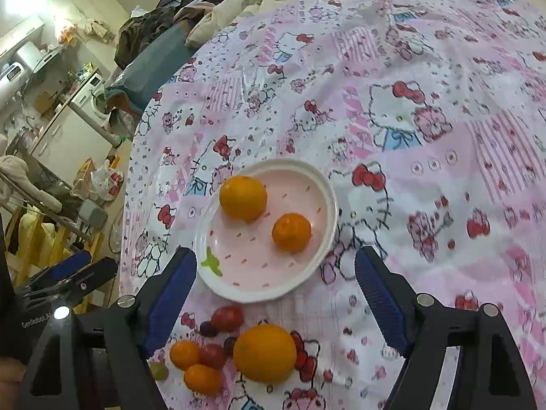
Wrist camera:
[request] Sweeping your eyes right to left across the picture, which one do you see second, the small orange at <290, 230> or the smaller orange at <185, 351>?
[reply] The smaller orange
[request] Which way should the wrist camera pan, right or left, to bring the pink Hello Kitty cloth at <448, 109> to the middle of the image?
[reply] Right
